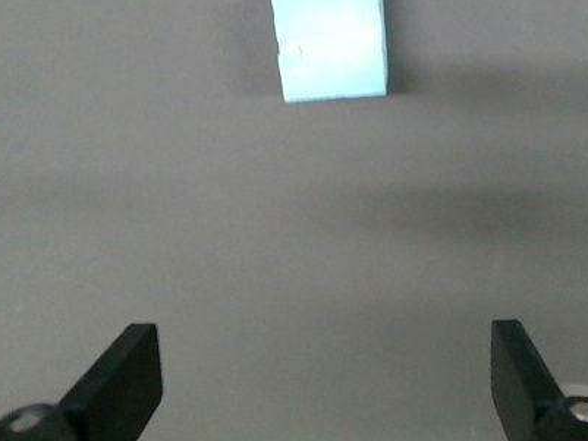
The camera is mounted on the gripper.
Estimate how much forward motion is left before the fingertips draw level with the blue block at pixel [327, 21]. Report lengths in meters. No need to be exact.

0.16 meters

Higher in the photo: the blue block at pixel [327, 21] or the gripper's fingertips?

the blue block at pixel [327, 21]

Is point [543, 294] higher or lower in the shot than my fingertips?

higher

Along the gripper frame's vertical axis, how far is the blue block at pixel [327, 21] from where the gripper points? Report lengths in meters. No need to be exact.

up: 0.12 meters

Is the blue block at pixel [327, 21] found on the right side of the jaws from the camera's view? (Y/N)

N

